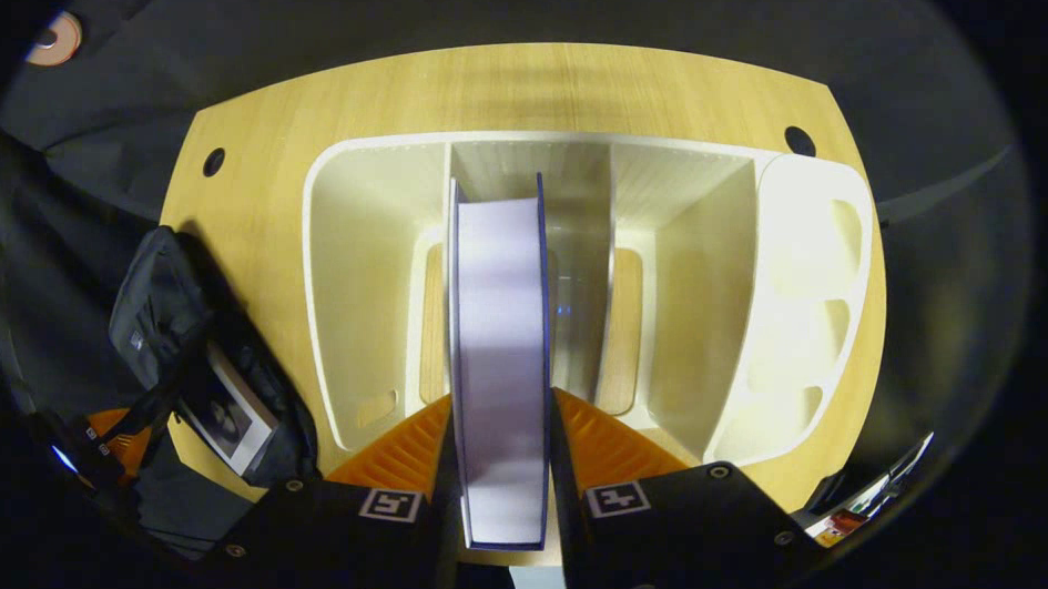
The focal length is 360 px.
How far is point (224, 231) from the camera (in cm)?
39.6
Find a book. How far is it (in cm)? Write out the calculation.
Pixel: (499, 363)
Opposite edges: (451, 364), (549, 362)
Apparent span = sqrt((549 - 451)**2 + (364 - 362)**2) = 98 px
True span ~ 4.0 cm
Depth = focal length * true span / apparent span = 360 * 4.0 / 98 = 14.7 cm
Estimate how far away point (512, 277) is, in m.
0.146
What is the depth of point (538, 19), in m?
0.293
